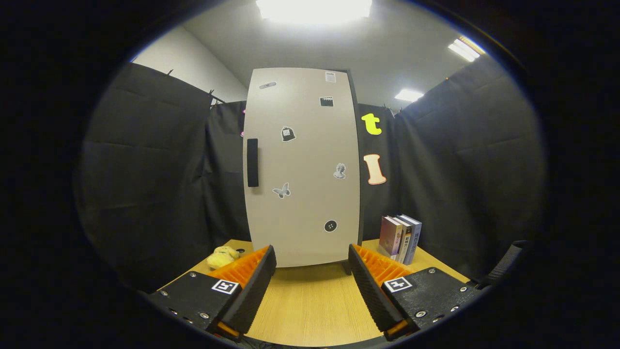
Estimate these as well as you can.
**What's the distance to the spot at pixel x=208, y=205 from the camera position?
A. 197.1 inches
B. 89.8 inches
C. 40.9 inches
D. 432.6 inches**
C

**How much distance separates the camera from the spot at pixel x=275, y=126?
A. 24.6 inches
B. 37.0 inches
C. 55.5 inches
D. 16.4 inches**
D

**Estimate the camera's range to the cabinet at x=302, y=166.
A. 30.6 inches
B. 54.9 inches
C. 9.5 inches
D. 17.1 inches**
D

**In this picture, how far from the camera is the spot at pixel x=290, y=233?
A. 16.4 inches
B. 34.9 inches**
A

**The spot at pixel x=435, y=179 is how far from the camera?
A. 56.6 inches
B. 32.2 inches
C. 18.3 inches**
B

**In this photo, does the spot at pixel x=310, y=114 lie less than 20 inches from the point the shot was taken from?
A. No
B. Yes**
B

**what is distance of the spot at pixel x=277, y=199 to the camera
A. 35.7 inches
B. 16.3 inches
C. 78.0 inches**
B

